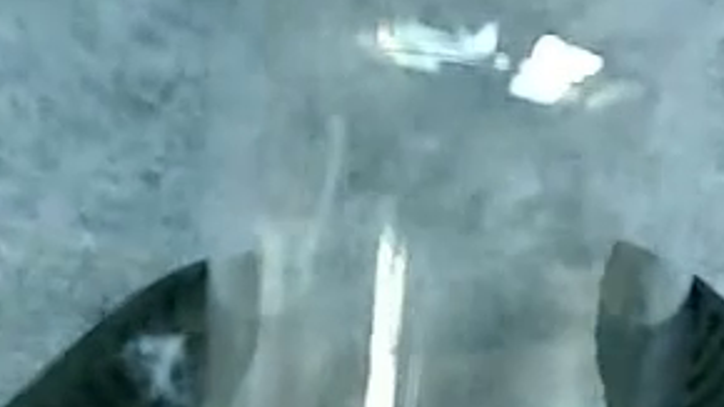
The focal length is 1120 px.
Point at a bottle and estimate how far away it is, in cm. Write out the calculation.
Location: (403, 260)
Opposite edges: (216, 155), (652, 190)
Size in the image = √((652 - 216)² + (190 - 155)²) = 437 px
True size ≈ 4.6 cm
Depth = focal length · true size / size in the image = 1120 · 4.6 / 437 = 11.8 cm
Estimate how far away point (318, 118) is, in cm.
11.1
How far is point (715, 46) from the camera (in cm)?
11.3
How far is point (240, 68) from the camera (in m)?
0.116
